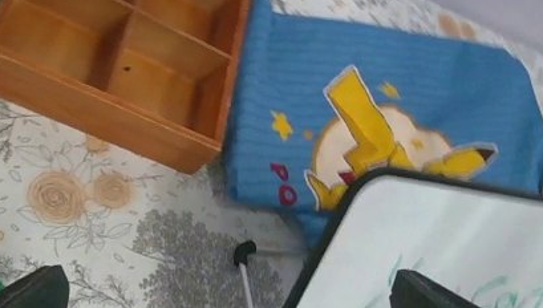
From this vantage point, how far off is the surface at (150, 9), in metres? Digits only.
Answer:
0.499
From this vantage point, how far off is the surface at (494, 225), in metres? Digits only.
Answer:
0.345
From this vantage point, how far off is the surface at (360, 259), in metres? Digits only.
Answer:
0.306
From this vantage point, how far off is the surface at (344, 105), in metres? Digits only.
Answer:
0.581
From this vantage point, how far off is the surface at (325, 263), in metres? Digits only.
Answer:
0.295
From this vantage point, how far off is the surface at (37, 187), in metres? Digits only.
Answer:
0.383
